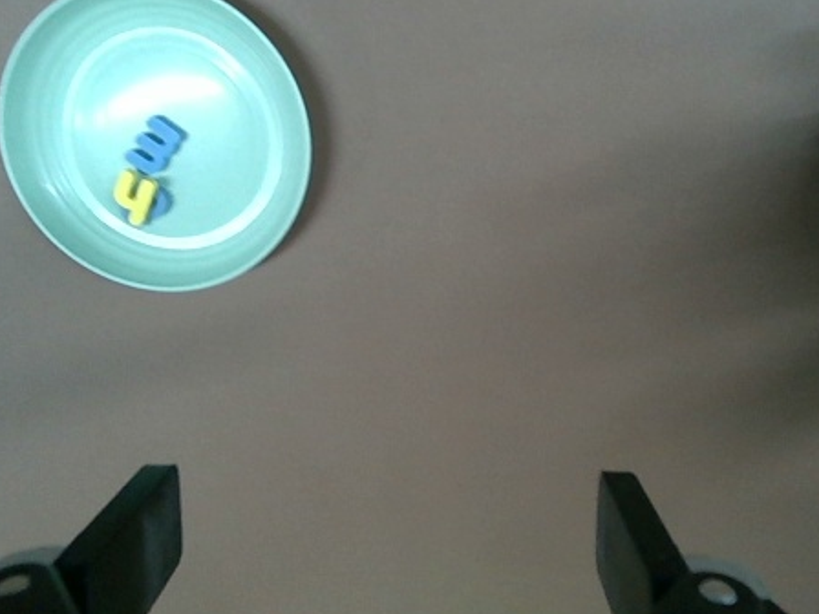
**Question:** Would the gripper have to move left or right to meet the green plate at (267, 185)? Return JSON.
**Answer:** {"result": "left"}

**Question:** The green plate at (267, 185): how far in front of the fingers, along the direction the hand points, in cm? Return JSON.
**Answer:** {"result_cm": 31.3}

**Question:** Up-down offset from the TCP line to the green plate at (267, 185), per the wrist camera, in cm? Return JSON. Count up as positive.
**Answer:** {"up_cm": 7.0}

